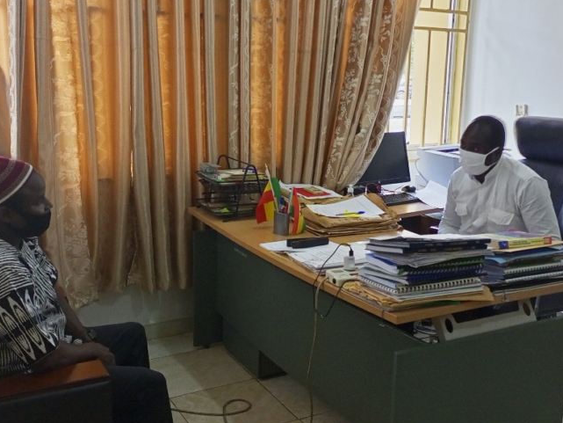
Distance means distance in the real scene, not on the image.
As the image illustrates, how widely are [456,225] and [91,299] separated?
1679mm

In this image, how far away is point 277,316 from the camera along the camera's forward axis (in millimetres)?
2564

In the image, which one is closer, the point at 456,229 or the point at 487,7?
the point at 456,229

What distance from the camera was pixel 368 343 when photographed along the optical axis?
2008 mm

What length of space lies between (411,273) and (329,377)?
67cm

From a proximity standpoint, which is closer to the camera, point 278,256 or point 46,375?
point 46,375

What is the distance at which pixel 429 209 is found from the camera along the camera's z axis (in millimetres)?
3154

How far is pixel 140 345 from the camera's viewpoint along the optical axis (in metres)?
2.21

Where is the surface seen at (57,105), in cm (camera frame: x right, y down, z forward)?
(-96, -45, 271)

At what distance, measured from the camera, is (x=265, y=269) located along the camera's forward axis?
8.56 ft

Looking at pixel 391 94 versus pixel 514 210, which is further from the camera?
pixel 391 94

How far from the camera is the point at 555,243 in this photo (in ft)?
6.44

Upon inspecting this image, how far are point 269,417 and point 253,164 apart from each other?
4.17 feet

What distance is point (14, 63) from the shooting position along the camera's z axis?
253cm

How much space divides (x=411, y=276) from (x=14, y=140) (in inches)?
69.1

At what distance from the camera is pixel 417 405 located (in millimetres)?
1794

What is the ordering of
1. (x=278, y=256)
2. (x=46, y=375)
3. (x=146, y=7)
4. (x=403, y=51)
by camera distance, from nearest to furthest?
(x=46, y=375) < (x=278, y=256) < (x=146, y=7) < (x=403, y=51)

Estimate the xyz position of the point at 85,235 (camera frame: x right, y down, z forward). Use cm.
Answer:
(-87, 10, 285)

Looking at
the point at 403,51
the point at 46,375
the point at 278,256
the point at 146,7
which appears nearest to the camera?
the point at 46,375

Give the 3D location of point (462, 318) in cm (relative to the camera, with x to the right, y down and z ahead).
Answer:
(56, 33, 199)

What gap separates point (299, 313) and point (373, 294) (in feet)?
2.10

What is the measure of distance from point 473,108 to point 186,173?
1.99m

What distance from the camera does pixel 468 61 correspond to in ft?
13.2
